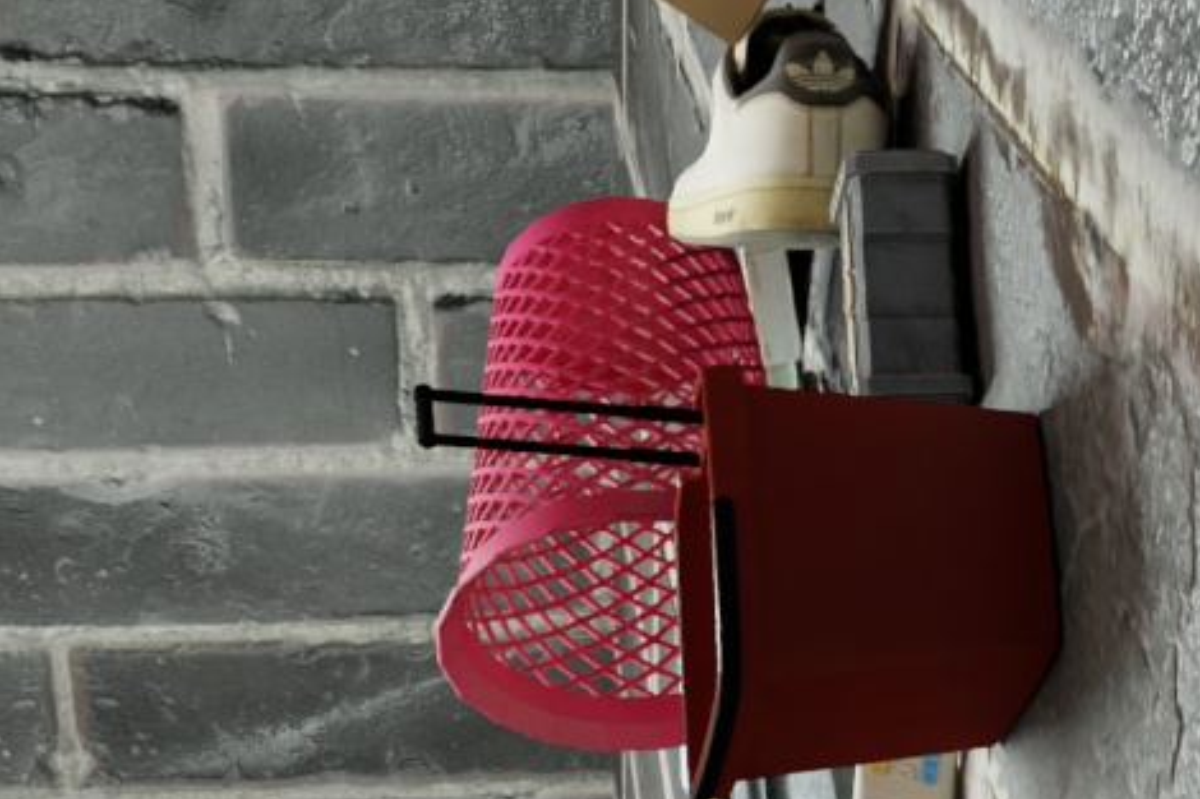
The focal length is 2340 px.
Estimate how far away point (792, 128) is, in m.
1.008
